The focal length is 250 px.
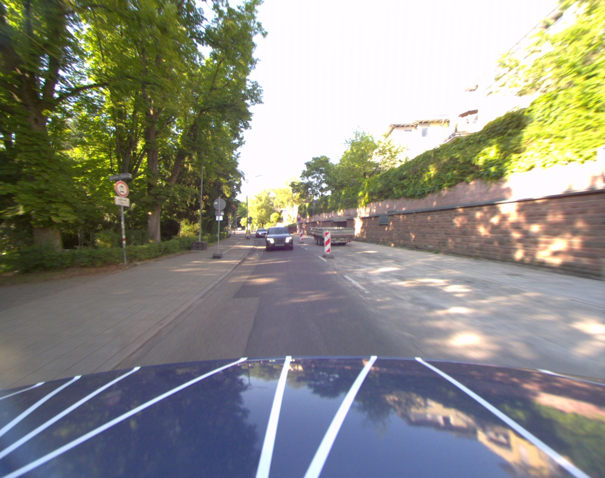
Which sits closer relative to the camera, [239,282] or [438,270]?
[239,282]

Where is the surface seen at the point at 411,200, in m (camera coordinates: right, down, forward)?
(7.21, -2.58, 17.10)

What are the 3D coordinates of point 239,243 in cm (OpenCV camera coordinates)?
(-605, 42, 2377)

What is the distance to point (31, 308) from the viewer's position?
4979 mm

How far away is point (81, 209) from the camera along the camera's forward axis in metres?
10.3

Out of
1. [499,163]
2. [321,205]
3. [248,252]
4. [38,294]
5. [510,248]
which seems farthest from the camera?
[321,205]

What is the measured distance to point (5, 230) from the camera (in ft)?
31.3

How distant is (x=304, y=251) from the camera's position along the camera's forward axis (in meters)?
16.1

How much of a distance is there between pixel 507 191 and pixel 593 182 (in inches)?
105

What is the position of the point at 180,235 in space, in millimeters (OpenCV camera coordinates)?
(-9736, -283, 19602)

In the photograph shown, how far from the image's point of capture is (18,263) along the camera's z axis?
326 inches

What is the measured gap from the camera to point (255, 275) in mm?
8865

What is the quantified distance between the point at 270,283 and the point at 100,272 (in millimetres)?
6257

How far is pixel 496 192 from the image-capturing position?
10.7 meters

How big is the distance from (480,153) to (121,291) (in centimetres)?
1446

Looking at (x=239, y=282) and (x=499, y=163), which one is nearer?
(x=239, y=282)

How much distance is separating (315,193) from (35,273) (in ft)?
130

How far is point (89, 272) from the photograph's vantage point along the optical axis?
865cm

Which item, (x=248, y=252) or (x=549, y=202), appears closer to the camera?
(x=549, y=202)

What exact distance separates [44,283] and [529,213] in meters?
16.2

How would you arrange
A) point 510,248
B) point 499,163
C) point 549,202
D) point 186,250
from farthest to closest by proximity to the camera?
1. point 186,250
2. point 499,163
3. point 510,248
4. point 549,202

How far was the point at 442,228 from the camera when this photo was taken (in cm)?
1317

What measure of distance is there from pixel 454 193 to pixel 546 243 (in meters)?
5.51
